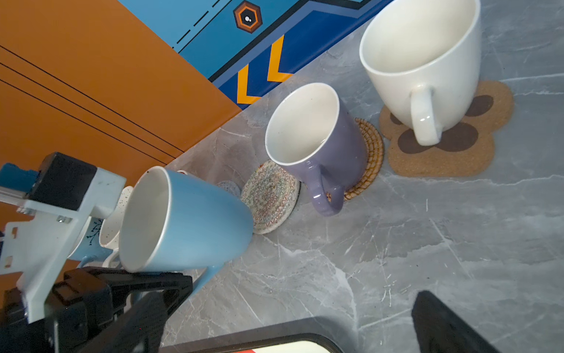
| further back: pixel (x=60, y=250) or pixel (x=294, y=218) | pixel (x=294, y=218) |
| pixel (x=406, y=230) ↔ pixel (x=294, y=218) distance | 13.3 cm |
| range pixel (x=60, y=250) to pixel (x=78, y=99) | 45.6 cm |
| pixel (x=406, y=230) vs pixel (x=78, y=99) nearer | pixel (x=406, y=230) |
| farther of pixel (x=69, y=310) and pixel (x=294, y=86) | pixel (x=294, y=86) |
| pixel (x=50, y=85) range from camera | 46.5 cm |
